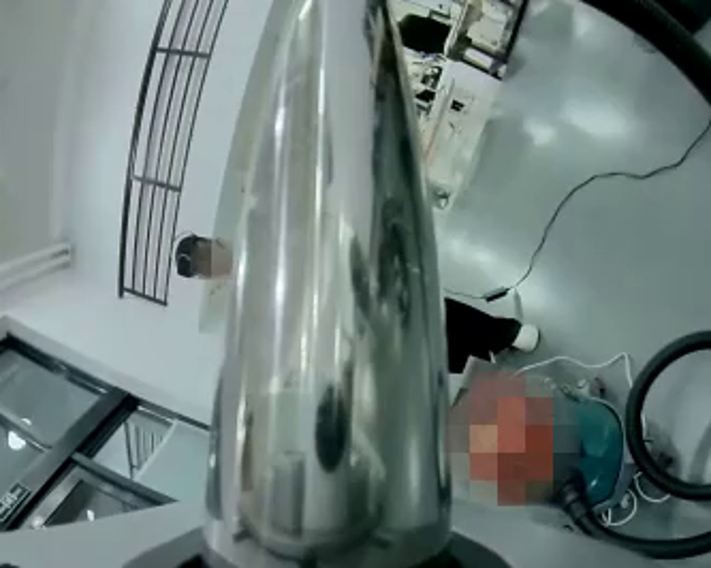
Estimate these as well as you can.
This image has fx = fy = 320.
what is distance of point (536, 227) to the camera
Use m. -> 1.605 meters.
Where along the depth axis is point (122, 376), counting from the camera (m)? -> 2.757 meters.
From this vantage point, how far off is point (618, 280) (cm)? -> 95.6 centimeters.
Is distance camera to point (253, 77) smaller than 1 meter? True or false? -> False.
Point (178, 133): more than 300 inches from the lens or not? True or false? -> False.
